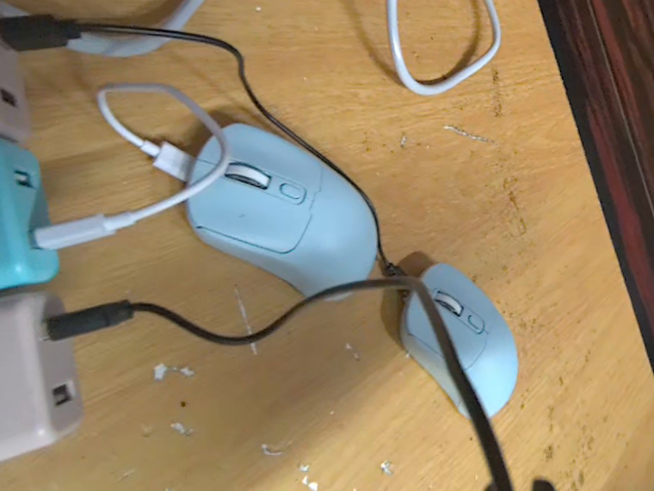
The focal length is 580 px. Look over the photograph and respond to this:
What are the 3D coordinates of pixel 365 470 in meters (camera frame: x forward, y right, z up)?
(0.338, 0.025, -0.114)

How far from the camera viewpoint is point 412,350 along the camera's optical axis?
0.359 meters

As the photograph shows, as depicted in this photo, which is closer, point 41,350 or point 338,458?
point 41,350

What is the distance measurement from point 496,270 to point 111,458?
10.59 inches

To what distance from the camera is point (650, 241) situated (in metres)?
0.555

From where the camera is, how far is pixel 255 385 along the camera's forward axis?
1.014 feet

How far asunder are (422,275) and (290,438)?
0.115 m

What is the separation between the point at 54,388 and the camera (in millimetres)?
202

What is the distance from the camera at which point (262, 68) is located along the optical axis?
33.6 centimetres

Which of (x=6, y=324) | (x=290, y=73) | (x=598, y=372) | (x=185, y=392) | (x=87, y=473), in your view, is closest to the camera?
(x=6, y=324)

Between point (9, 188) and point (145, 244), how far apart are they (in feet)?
0.312

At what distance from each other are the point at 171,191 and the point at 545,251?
31.1 cm

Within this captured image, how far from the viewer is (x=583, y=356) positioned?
48.8 cm

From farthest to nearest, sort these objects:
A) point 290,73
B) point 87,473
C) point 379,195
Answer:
point 379,195
point 290,73
point 87,473

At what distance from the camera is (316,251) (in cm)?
30.0

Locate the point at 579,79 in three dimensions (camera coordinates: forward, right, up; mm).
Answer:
(561, 266, 164)

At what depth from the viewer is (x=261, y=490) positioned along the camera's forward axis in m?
0.304

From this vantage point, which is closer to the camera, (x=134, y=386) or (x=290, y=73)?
(x=134, y=386)

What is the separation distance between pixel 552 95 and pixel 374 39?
22.8 centimetres

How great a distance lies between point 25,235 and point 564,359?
15.80 inches

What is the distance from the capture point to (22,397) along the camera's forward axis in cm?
19.2

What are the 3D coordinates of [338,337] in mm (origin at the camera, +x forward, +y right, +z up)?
(340, 11, -47)

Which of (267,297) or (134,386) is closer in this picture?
(134,386)
